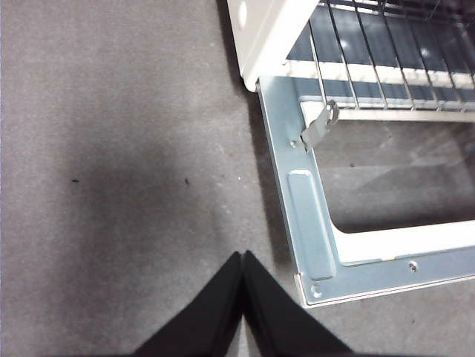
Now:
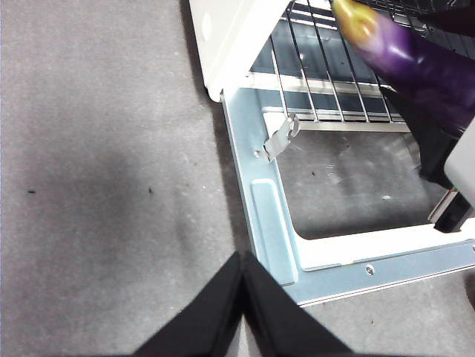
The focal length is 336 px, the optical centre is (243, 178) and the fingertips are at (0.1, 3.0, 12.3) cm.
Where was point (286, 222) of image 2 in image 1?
[324, 214]
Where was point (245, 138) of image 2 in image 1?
[281, 128]
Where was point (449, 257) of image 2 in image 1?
out of view
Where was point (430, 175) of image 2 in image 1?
out of view
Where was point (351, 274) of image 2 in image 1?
[392, 271]
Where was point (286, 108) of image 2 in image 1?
[324, 96]
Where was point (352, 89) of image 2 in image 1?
[396, 76]
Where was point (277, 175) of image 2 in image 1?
[314, 166]
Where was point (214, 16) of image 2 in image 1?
[251, 4]
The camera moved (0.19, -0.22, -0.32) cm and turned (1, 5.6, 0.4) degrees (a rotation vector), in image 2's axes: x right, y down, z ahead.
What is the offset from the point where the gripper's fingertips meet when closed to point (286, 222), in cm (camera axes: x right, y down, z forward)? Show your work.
Same point in image 1: (324, 214)
Lens distortion: small
Corrected for the turn = (324, 214) rotated by (-1, -5.6, -0.4) degrees = (290, 219)
Disparity in x = 290 - 286 = 4 px, too small to triangulate
Depth ≈ 23.1 cm
Right of the camera = (x - centre x) · depth / focal length = (286 - 243) · 23.1 / 336 = 3.0 cm
Down from the camera = (y - centre y) · depth / focal length = (222 - 178) · 23.1 / 336 = 3.0 cm
Offset = (right, down, depth) - fingertips = (3.0, 3.0, 23.1) - (0.1, 3.0, 12.3) = (2.9, 0.0, 10.8) cm
Between the fingers? no
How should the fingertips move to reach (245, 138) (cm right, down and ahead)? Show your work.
Same point in image 1: (281, 128)
Lens distortion: small
Corrected for the turn = (281, 128) rotated by (-1, -5.6, -0.4) degrees = (248, 134)
Disparity in y = 134 - 138 = -4 px, too small to triangulate
Depth ≈ 24.5 cm
Right of the camera = (x - centre x) · depth / focal length = (245 - 243) · 24.5 / 336 = 0.1 cm
Down from the camera = (y - centre y) · depth / focal length = (138 - 178) · 24.5 / 336 = -2.9 cm
Offset = (right, down, depth) - fingertips = (0.1, -2.9, 24.5) - (0.1, 3.0, 12.3) = (0.0, -5.9, 12.2) cm
Between the fingers? no
